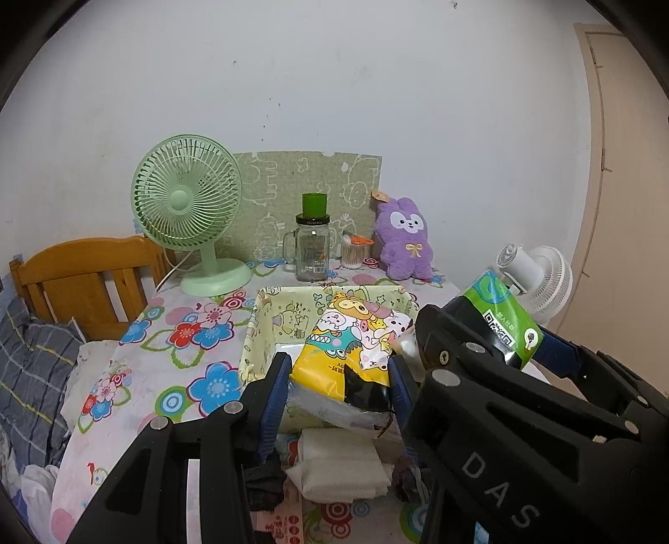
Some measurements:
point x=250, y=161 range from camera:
0.541 m
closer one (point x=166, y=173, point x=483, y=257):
point x=166, y=173
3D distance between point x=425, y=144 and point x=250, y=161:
0.461 m
